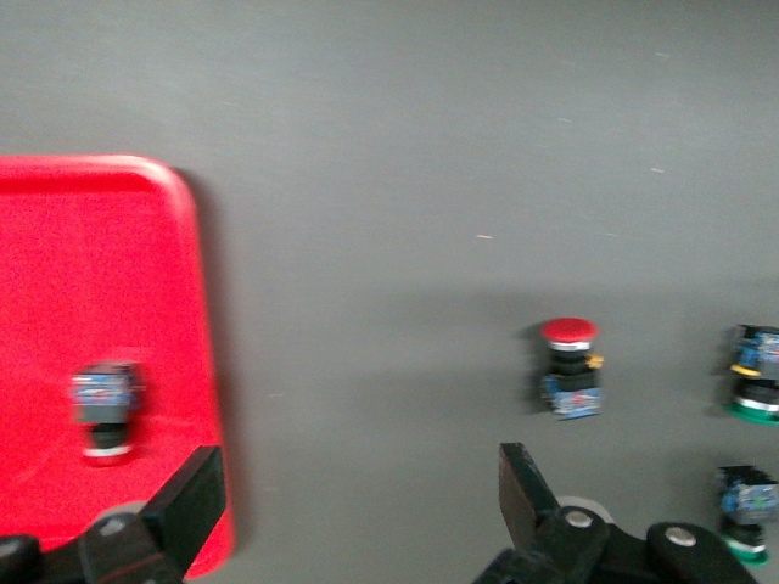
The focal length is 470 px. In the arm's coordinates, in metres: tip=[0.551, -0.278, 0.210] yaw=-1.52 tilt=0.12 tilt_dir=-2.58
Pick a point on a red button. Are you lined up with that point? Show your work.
Red button: at (107, 408)
Going straight down, the gripper lands at: (364, 326)
Offset right in the image ≈ -0.189 m
Offset up in the image ≈ -0.047 m
Image right, in the arm's axes = (cos(yaw), sin(yaw)) = (cos(-1.52), sin(-1.52)) = (0.051, -0.999)
Image up, in the arm's axes = (-sin(yaw), cos(yaw)) = (0.999, 0.051)
Move = offset right × image right + offset up × image up = -0.189 × (0.051, -0.999) + (-0.047) × (0.999, 0.051) = (-0.057, 0.186) m
Goal = tip + move = (0.551, -0.278) + (-0.057, 0.186) = (0.494, -0.092) m
Distance to move = √((-0.057)² + 0.186²) = 0.195 m
Lined up (within 0.02 m)? 0.195 ≥ 0.02, so no
